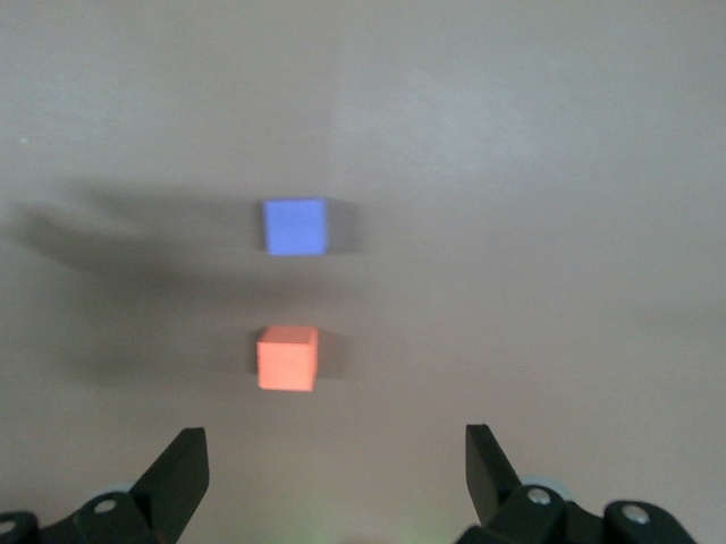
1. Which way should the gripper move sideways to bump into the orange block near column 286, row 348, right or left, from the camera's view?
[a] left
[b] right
a
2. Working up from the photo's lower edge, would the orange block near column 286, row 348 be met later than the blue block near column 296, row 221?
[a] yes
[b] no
b
